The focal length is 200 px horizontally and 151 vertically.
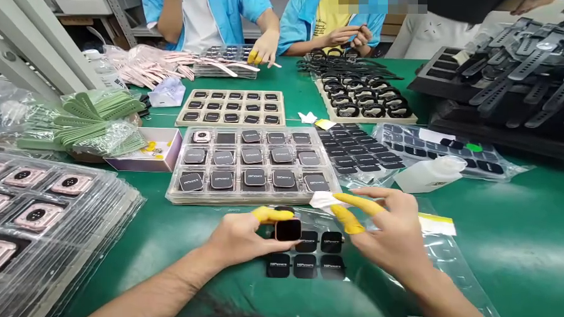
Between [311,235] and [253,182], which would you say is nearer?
[311,235]

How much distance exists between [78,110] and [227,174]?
304 millimetres

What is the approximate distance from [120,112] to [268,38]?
1.908ft

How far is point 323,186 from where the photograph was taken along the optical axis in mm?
375

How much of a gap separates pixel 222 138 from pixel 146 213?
0.828 ft

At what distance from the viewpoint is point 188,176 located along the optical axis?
33.4cm

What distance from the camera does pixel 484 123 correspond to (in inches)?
22.56

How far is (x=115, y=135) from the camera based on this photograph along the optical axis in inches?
12.53

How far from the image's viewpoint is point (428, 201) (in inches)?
17.92

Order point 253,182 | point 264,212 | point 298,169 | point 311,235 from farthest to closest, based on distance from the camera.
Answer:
point 298,169, point 253,182, point 311,235, point 264,212

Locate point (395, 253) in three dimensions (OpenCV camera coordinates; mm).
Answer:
(127, 147, 258)

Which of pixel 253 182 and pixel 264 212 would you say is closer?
pixel 264 212

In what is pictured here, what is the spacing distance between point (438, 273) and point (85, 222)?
1.437 feet

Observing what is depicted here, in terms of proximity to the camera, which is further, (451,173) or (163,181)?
(451,173)

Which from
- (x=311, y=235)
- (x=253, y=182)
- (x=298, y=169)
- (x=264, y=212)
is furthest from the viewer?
(x=298, y=169)

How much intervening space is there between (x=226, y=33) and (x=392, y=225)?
42.88 inches

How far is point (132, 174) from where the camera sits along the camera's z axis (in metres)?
0.370

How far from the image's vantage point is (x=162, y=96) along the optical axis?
20.75 inches

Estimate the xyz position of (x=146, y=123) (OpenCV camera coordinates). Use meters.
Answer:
(-0.380, -0.131, 0.499)

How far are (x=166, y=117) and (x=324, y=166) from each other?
46.3 centimetres

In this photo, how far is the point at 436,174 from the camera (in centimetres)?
41.0

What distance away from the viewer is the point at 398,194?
0.940ft

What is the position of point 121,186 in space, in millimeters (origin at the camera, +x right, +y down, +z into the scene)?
(-249, 59, 264)
